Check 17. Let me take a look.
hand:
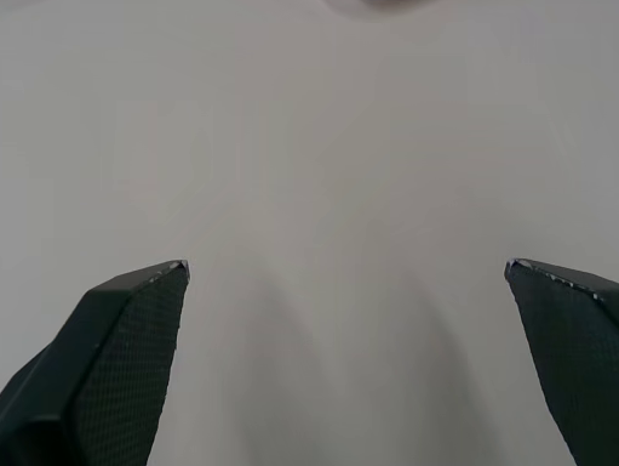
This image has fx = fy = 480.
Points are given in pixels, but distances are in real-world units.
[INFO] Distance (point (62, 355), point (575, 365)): 7.7cm
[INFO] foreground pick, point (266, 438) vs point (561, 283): point (561, 283)
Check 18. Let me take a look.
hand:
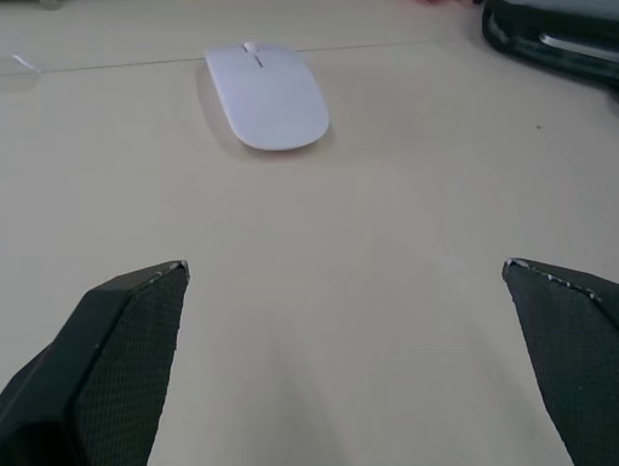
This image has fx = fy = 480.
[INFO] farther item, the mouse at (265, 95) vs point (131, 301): the mouse at (265, 95)
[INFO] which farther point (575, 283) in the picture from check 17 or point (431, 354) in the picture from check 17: point (431, 354) in the picture from check 17
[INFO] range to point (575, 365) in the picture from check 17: 7.5cm
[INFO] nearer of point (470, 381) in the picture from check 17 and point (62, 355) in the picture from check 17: point (62, 355) in the picture from check 17
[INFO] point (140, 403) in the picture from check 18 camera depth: 7.4cm
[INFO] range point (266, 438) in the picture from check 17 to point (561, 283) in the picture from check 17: 8.8cm
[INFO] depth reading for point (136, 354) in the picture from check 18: 7.3cm
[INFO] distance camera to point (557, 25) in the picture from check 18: 36.1cm
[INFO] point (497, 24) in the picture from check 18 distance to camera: 39.5cm
